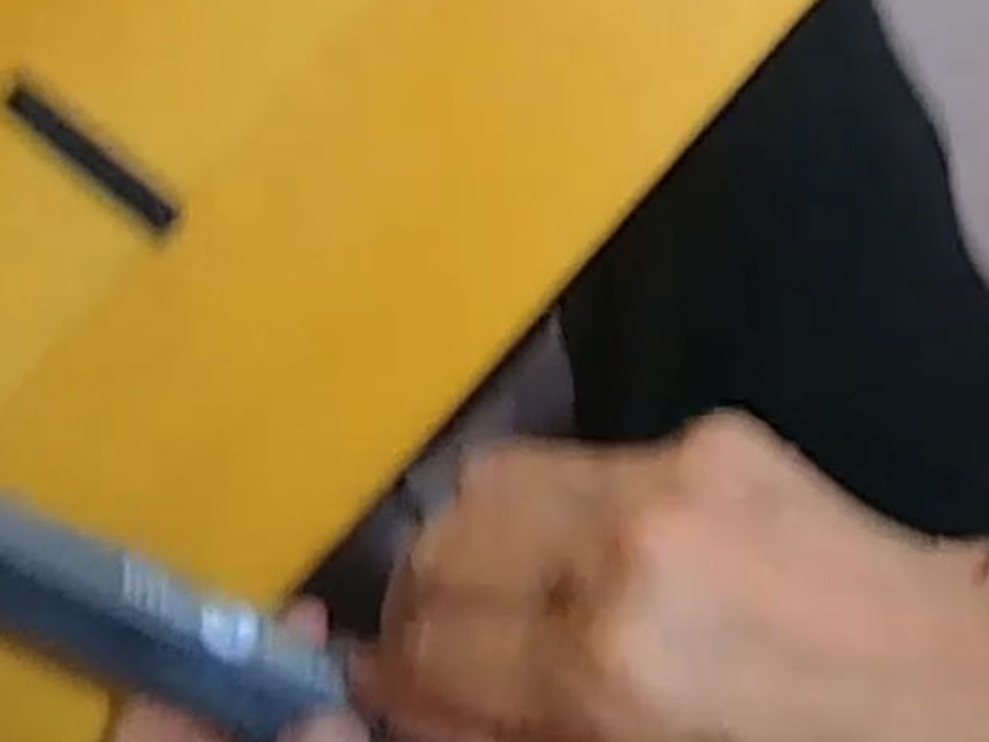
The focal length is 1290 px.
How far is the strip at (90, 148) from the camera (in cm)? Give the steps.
Edges: (4, 89), (175, 228)
True span ≈ 4.9 cm
Span in the image = √((175 − 4)² + (228 − 89)²) = 220 px
Depth = focal length × true span / span in the image = 1290 × 4.9 / 220 = 28.7 cm
